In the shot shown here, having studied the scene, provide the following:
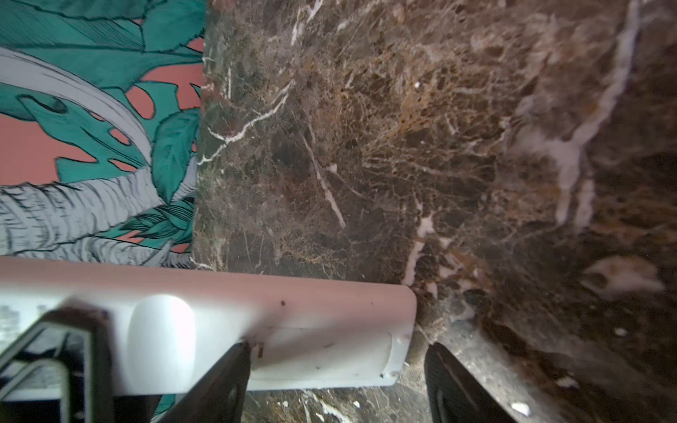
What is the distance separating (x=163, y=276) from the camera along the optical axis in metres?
0.089

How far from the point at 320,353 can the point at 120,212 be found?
46.8 centimetres

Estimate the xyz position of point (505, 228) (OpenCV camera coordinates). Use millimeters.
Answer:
(71, 4, 99)

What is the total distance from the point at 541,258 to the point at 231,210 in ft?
0.995

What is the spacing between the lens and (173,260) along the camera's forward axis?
466 mm

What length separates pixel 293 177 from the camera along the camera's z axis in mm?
209

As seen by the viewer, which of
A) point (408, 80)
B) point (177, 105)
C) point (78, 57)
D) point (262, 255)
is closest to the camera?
point (408, 80)

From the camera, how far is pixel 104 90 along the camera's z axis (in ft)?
1.201

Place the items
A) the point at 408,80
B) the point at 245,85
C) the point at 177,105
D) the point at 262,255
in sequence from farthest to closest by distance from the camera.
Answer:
the point at 177,105, the point at 245,85, the point at 262,255, the point at 408,80

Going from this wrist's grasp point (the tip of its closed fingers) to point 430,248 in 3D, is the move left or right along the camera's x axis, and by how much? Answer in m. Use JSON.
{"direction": "right", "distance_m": 0.049}

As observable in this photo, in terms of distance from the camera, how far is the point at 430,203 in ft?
0.400

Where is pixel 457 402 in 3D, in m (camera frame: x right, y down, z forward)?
(0.035, 0.049, 0.068)

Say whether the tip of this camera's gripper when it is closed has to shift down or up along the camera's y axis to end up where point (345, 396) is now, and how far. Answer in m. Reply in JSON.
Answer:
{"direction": "down", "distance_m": 0.062}

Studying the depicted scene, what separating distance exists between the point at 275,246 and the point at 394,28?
18.2 cm

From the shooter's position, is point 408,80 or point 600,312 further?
point 408,80

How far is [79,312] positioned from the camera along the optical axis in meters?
0.077

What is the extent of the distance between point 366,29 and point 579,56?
112mm

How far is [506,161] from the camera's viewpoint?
99mm

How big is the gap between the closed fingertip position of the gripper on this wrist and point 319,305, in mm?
19

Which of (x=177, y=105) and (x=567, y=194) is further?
(x=177, y=105)

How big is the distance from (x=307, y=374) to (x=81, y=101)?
1.623 feet

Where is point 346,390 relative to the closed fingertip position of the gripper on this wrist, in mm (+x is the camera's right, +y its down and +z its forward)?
(8, 58, 67)

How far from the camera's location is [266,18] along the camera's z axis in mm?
245

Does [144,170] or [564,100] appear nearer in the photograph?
[564,100]

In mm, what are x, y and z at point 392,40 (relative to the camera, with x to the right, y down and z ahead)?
(33, -98, 139)

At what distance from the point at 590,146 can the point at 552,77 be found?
28 millimetres

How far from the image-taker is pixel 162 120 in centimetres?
42.1
